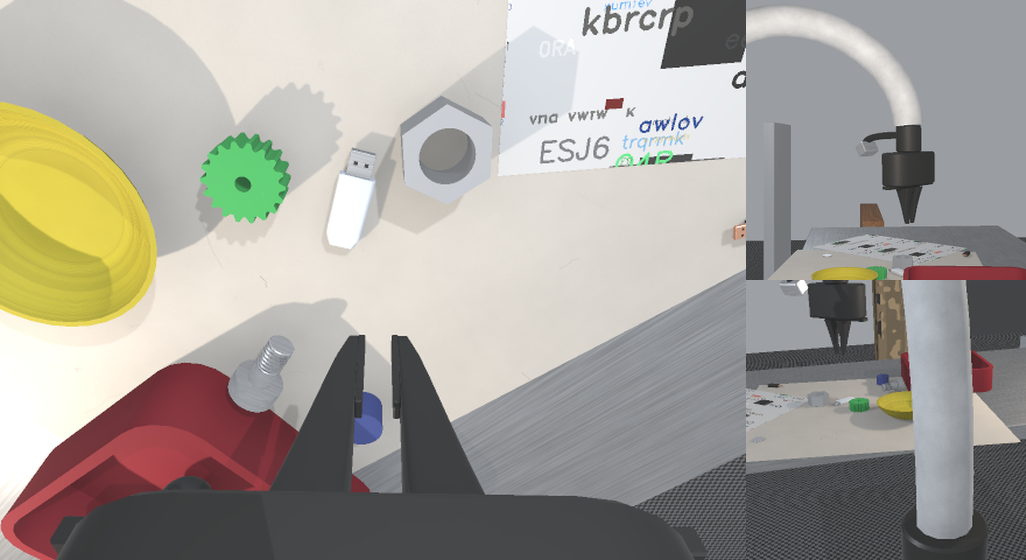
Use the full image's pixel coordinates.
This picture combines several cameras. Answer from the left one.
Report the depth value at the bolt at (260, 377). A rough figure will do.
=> around 0.27 m
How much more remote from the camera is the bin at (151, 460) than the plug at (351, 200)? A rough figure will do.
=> around 0.11 m
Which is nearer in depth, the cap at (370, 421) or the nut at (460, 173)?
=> the nut
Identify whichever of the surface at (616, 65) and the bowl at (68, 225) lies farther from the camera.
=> the bowl at (68, 225)
